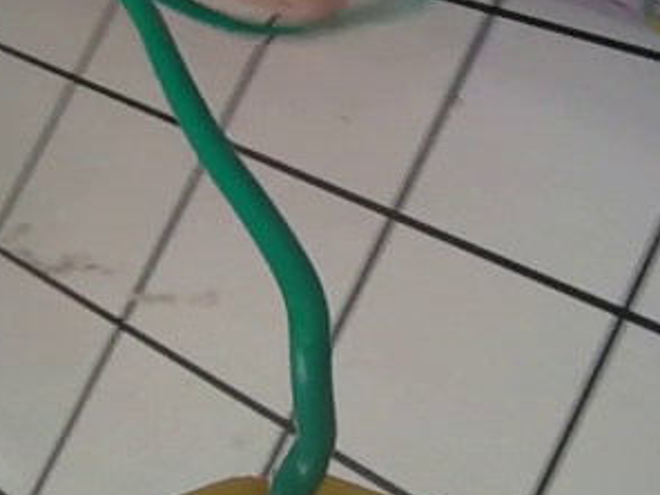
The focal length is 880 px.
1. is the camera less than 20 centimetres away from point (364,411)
no
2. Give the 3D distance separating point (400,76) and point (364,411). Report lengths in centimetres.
14.7 centimetres
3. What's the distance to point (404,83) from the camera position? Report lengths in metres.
0.393 metres
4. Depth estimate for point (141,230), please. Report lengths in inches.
16.7 inches
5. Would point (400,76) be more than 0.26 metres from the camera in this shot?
yes
